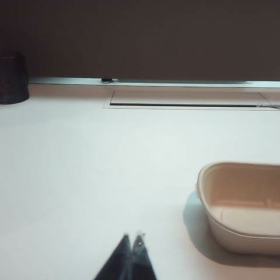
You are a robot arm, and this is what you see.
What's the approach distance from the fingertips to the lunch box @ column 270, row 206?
18 cm from the fingertips.
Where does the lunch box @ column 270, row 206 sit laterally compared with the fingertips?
15 cm to the right or so.
